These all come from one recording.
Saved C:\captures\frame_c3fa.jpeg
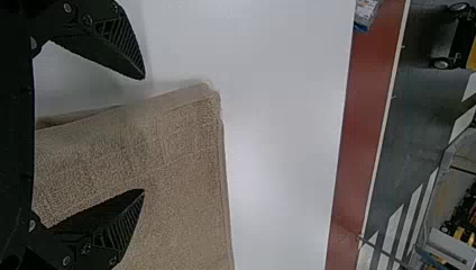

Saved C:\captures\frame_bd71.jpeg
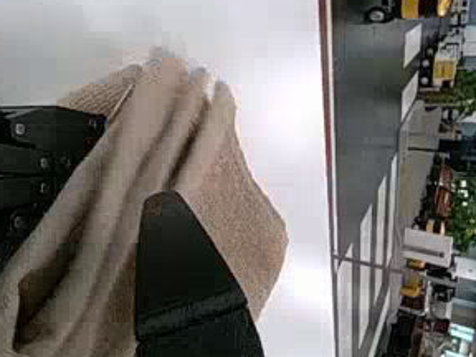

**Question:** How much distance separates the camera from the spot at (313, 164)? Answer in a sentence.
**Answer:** The depth at the spot at (313, 164) is 49cm.

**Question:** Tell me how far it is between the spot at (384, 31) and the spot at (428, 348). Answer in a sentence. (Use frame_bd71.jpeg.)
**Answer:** The estimated distance from the spot at (428, 348) to the spot at (384, 31) is 787cm.

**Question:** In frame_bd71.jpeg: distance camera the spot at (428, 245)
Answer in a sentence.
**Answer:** The camera sees the spot at (428, 245) at a depth of 700cm.

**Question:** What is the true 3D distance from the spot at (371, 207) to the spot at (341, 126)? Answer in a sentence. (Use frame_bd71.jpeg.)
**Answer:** Measured point to point, the spot at (371, 207) and the spot at (341, 126) are 201cm apart.

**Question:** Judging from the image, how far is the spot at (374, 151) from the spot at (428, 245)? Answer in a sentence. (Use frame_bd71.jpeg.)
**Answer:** The segment joining the spot at (374, 151) and the spot at (428, 245) has a length of 339cm.

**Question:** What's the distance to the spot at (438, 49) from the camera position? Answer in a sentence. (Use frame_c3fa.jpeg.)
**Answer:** Along the camera's viewing axis, the spot at (438, 49) is 326cm out.

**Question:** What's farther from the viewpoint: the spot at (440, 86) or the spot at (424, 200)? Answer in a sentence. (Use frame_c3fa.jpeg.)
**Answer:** As for the spot at (440, 86) and the spot at (424, 200), the farther away is the spot at (424, 200).

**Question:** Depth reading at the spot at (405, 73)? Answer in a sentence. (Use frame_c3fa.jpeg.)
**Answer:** The distance between the lens and the spot at (405, 73) is 276cm.

